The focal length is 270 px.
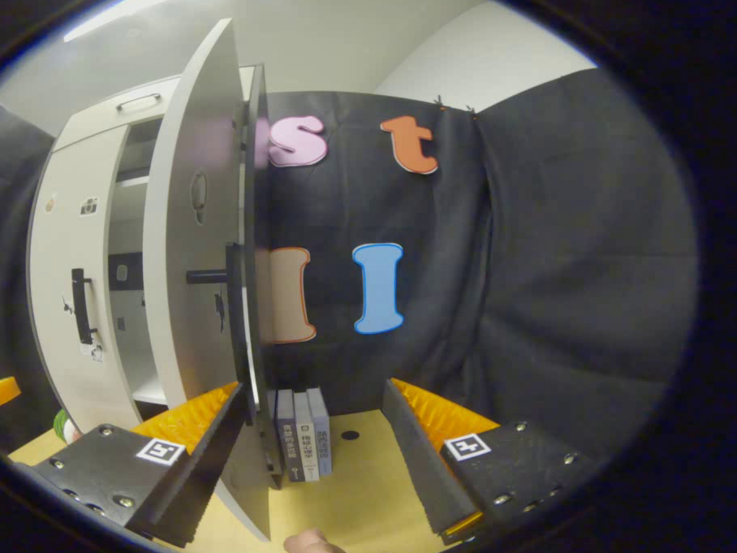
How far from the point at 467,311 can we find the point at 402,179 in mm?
583

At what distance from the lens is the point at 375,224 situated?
2.691 ft

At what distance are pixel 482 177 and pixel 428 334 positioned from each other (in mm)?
736

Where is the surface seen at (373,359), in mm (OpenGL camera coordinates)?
(27, -314, -842)

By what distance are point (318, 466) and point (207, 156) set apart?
75.1 cm

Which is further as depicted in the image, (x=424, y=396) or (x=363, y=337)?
(x=363, y=337)

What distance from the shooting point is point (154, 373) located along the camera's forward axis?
414 mm

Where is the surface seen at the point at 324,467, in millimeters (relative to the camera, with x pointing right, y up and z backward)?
(-78, -564, -503)

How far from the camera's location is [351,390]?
83.0 cm

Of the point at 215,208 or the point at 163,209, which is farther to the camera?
the point at 215,208

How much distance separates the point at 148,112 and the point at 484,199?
1.09m

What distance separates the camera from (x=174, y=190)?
0.12m

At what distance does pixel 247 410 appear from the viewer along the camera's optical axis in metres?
0.13

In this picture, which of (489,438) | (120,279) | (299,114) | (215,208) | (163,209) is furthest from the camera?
(299,114)

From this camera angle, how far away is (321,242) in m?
0.76

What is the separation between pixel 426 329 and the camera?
0.88 meters

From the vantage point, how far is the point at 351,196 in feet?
2.59

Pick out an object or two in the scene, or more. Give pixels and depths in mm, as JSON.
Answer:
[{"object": "black cloth wall", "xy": [522, 263], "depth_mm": 797}]
